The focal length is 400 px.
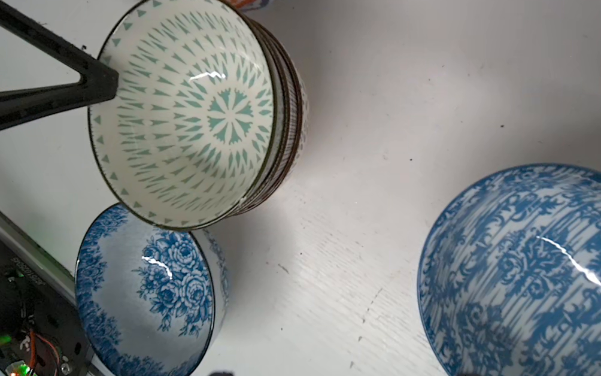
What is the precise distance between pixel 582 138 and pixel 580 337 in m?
0.101

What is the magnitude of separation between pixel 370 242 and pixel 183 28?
6.60 inches

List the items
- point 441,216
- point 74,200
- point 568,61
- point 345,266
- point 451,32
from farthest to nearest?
point 74,200, point 345,266, point 451,32, point 568,61, point 441,216

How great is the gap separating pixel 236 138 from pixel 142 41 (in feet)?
0.237

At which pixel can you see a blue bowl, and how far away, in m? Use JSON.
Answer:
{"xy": [561, 300], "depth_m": 0.213}

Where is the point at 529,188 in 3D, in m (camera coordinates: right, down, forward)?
(0.119, 0.000, 0.199)

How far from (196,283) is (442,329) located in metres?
0.188

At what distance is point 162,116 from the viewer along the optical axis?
0.825 ft

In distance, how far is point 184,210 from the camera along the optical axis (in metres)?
0.230

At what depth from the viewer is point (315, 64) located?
10.90 inches

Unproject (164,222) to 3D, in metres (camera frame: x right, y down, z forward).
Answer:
(-0.070, 0.016, 0.221)

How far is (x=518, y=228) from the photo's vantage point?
21.8 centimetres

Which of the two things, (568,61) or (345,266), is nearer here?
(568,61)

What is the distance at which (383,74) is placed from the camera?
0.844 feet

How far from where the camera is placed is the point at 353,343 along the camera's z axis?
0.912ft

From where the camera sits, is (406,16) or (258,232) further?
(258,232)

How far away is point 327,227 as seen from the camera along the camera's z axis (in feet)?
0.922

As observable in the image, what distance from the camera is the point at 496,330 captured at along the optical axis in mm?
222
